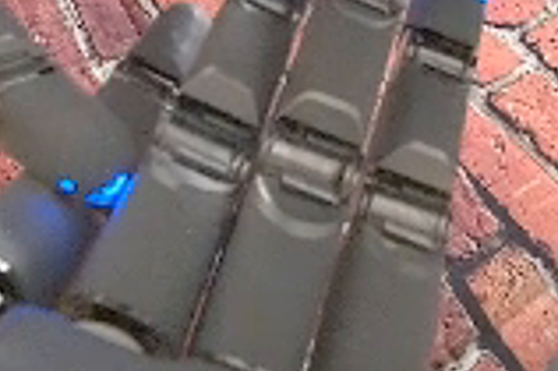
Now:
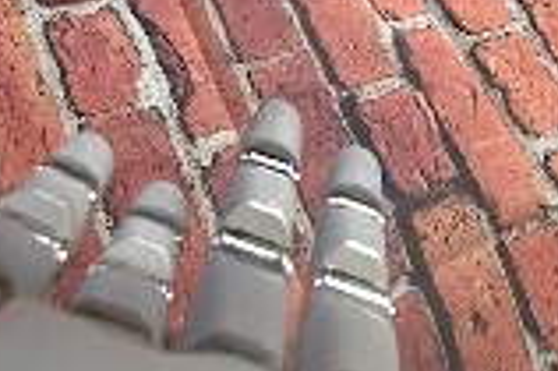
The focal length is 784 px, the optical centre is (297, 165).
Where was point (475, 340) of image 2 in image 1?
out of view
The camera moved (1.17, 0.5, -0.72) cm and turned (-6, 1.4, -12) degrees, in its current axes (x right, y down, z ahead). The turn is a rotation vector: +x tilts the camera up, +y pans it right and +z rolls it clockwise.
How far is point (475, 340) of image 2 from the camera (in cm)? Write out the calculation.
Same point in image 1: out of view, so can't triangulate
Estimated depth ≈ 59.6 cm
